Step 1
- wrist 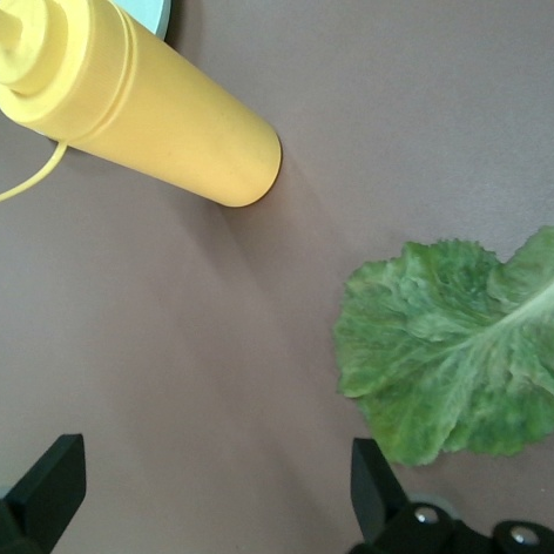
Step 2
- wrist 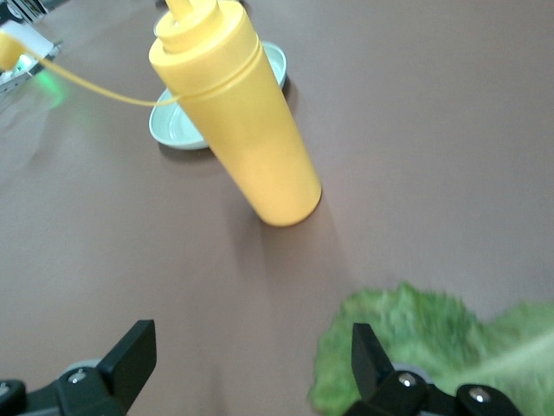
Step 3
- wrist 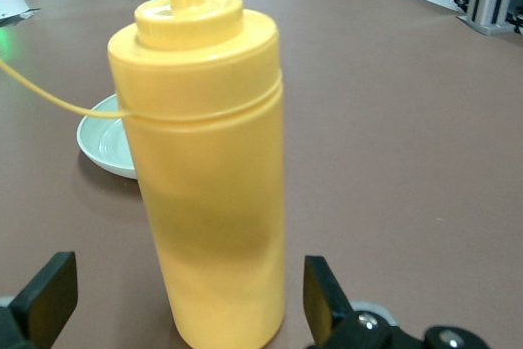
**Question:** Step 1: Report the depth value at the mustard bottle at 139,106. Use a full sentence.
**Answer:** Relative to the camera, the mustard bottle at 139,106 sits at a depth of 19.6cm.

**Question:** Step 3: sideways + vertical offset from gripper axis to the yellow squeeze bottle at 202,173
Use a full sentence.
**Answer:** Lining the jaws up with the yellow squeeze bottle at 202,173 requires a translation of 0.5cm to the right and 4.5cm up.

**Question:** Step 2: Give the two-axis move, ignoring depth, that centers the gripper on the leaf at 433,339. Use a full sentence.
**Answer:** In its own frame, the gripper should go toward the leaf at 433,339 by 10.3cm to the right and 2.0cm down.

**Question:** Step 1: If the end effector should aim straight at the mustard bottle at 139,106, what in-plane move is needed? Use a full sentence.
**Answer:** Lining up the fingers on the mustard bottle at 139,106 means moving them 3.8cm to the left and 13.2cm up.

